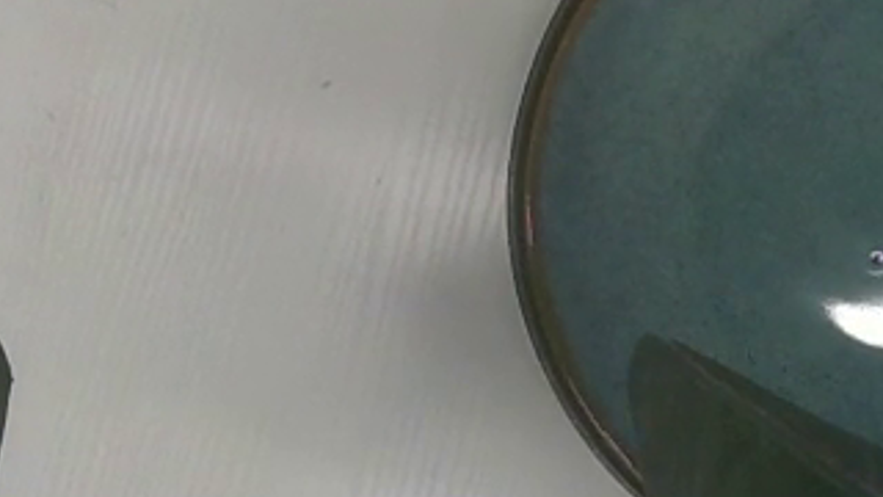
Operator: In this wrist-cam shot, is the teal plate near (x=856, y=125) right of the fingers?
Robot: Yep
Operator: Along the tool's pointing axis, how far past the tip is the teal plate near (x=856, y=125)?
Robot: ~0.133 m
